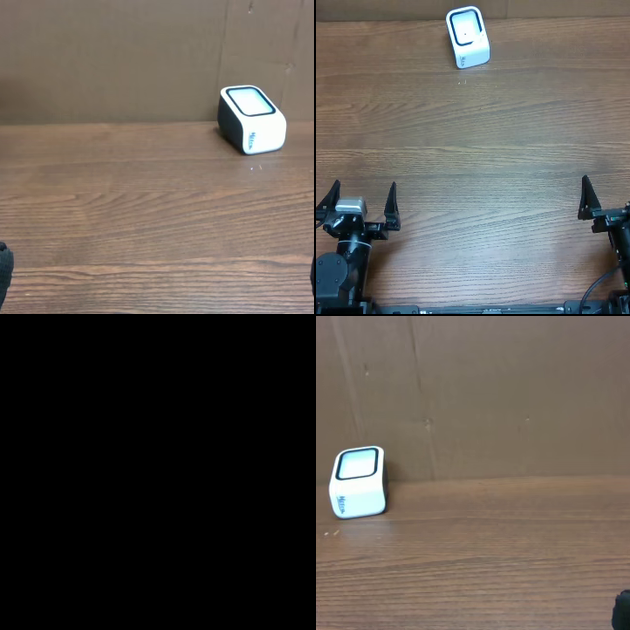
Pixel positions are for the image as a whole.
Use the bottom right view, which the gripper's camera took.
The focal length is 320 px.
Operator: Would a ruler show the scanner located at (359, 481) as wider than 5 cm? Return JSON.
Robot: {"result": true}
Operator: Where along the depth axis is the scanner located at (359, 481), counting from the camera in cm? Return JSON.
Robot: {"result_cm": 52.7}
